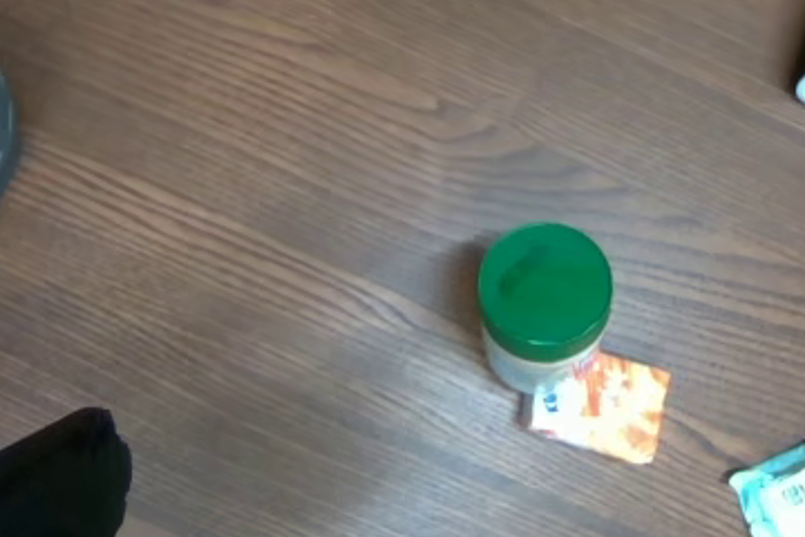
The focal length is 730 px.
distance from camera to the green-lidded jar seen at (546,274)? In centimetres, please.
That's 35.5 cm.

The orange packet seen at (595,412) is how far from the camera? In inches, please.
Looks like 15.9 in.

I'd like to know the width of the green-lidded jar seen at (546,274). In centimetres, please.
6.1 cm

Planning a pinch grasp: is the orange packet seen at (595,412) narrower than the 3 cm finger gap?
no

